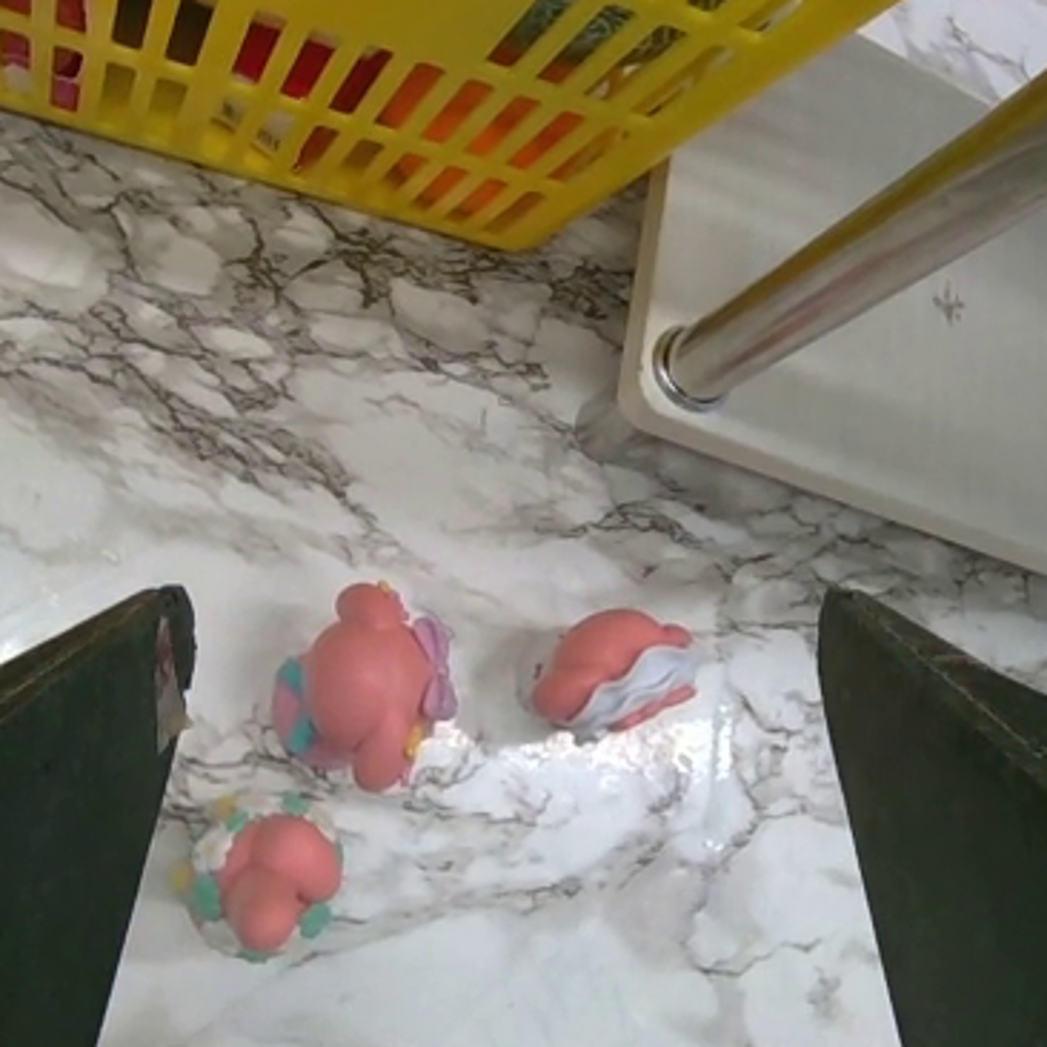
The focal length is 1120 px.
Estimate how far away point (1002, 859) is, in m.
0.091
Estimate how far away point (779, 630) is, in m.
0.445
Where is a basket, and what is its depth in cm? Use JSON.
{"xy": [441, 7], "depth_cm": 28.4}
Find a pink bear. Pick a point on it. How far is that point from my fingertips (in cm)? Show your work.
Where the fingertips would meet: pixel (500, 621), depth ≈ 14.9 cm
Pink bear: pixel (359, 702), depth ≈ 31.3 cm
Ahead = object depth - fingertip depth = 31.3 - 14.9 = 16.4 cm
Right of the fingertips ≈ -4.7 cm
Down from the fingertips ≈ 4.3 cm
Straight-line distance = √(ahead² + right² + down²) = √(16.4² + (-4.7)² + 4.3²) = 17.6 cm
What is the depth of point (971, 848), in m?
0.098
